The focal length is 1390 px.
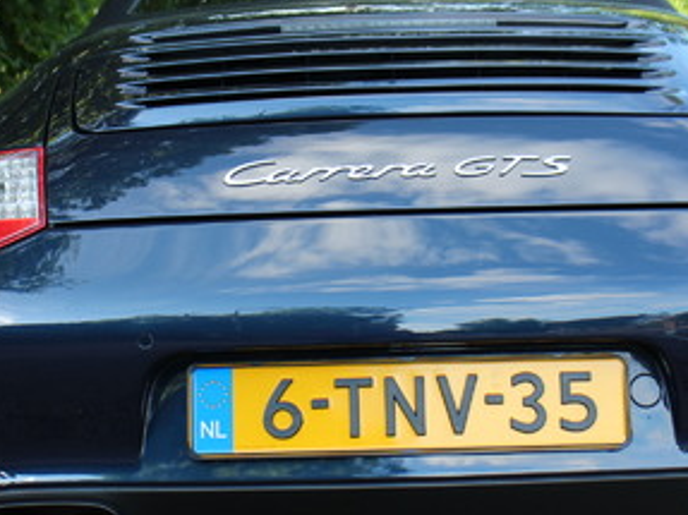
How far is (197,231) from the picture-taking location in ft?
7.42

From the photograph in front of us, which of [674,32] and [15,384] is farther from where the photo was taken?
[674,32]

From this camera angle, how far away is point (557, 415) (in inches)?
87.4

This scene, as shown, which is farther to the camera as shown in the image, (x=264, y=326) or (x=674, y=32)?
(x=674, y=32)

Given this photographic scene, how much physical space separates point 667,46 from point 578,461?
2.75ft

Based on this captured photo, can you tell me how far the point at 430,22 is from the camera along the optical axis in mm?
2585

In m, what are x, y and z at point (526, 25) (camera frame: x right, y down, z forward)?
(0.34, -0.43, 2.60)

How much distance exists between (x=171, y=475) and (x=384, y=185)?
58 cm

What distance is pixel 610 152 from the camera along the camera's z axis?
233 centimetres

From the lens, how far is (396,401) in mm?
2209

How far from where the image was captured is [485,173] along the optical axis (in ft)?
7.53

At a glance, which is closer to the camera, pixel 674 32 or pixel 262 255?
pixel 262 255

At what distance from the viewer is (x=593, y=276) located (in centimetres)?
223

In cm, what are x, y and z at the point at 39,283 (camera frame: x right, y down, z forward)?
(-50, 4, 225)

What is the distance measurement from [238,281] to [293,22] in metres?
0.63

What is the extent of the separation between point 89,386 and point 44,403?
83 millimetres

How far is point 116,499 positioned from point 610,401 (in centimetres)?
81

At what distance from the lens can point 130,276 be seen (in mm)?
2242

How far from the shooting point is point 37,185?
2335 mm

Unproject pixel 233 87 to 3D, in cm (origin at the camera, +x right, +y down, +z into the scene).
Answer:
(-19, -29, 244)

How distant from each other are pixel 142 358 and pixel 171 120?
429 millimetres
